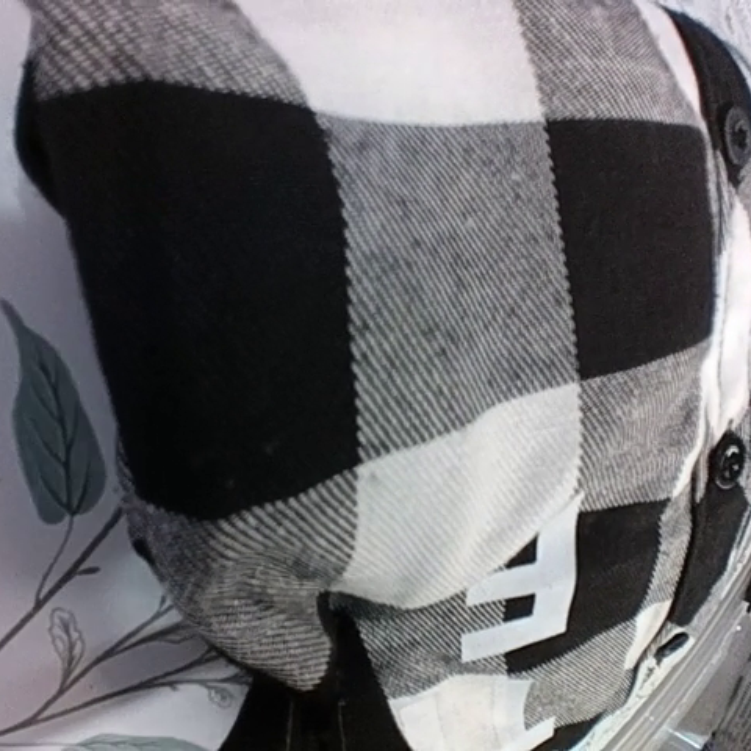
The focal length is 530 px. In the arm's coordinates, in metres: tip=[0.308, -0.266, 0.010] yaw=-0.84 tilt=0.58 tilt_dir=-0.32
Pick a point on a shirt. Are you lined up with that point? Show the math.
Shirt: pixel (448, 277)
Where the gripper would land: (292, 614)
Offset right in the image ~ 0.003 m
Offset up in the image ~ 0.067 m
Image right, in the arm's axes = (cos(yaw), sin(yaw)) = (cos(-0.84), sin(-0.84)) = (0.667, -0.745)
Image up, in the arm's axes = (-sin(yaw), cos(yaw)) = (0.745, 0.667)
Move = offset right * image right + offset up * image up = 0.003 * (0.667, -0.745) + 0.067 * (0.745, 0.667) = (0.052, 0.042) m
New position = tip + move = (0.308, -0.266) + (0.052, 0.042) = (0.360, -0.224) m
Length of the move = sqrt(0.052**2 + 0.042**2) = 0.067 m
Lined up (within 0.02 m)? 0.067 >= 0.02, so no
